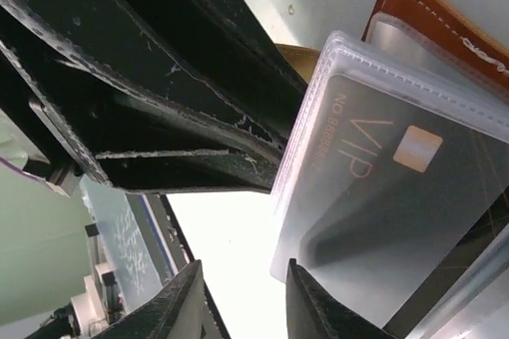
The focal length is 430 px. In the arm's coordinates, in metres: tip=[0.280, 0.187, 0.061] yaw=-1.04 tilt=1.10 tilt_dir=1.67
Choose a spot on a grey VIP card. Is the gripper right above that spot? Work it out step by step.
Grey VIP card: pixel (404, 175)
Where the gripper would land: (265, 265)
Gap right in the image ≈ 0.036 m
Gap up in the image ≈ 0.043 m
Image right, in the arm's axes = (cos(yaw), sin(yaw)) = (cos(-1.04), sin(-1.04)) = (0.506, -0.862)
Image up, in the arm's axes = (-sin(yaw), cos(yaw)) = (0.862, 0.506)
Move = gap right × image right + gap up × image up = 0.036 × (0.506, -0.862) + 0.043 × (0.862, 0.506) = (0.055, -0.009) m
New position = tip + move = (0.280, 0.187) + (0.055, -0.009) = (0.335, 0.178) m
Length of the move = √(0.055² + (-0.009)²) = 0.056 m
Lined up (within 0.02 m)? 0.056 ≥ 0.02, so no
